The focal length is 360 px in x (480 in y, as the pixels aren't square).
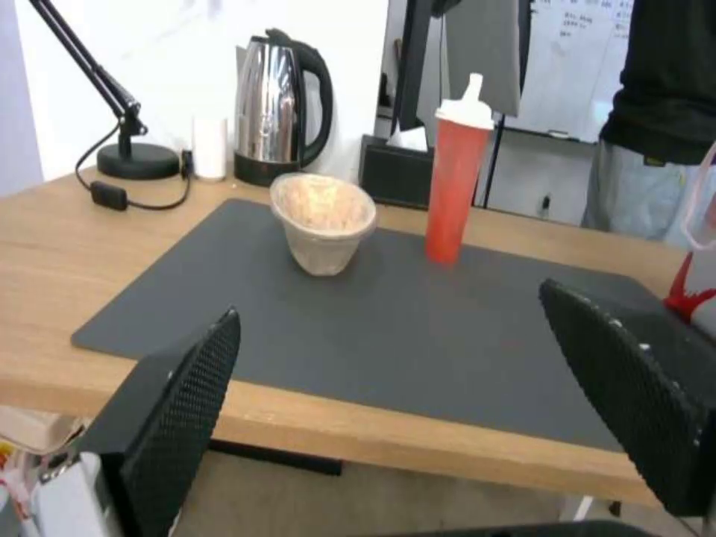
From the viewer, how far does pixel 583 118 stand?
276.7cm

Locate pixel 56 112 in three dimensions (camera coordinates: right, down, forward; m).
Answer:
(-0.752, -0.305, 0.907)

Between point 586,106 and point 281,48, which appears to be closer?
point 281,48

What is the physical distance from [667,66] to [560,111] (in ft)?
6.47

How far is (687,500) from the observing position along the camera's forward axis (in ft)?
0.24

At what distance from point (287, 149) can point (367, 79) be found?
0.23 m

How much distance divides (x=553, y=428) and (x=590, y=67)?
3028 millimetres

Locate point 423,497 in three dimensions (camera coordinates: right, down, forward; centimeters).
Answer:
(22.4, 57.3, 125.7)

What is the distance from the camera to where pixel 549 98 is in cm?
273.9

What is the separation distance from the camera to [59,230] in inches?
19.76

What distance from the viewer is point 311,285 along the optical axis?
1.588ft

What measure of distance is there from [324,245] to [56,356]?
27.1cm

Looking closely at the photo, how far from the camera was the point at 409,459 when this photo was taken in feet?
1.01

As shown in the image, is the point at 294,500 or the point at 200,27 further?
the point at 294,500

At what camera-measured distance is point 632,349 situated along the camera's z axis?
85mm

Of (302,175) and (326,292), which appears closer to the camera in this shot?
(326,292)

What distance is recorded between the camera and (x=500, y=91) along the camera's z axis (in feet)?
5.92

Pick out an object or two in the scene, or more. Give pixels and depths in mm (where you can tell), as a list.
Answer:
- white lid [465,112]: 527 mm
- beige paper bowl [322,222]
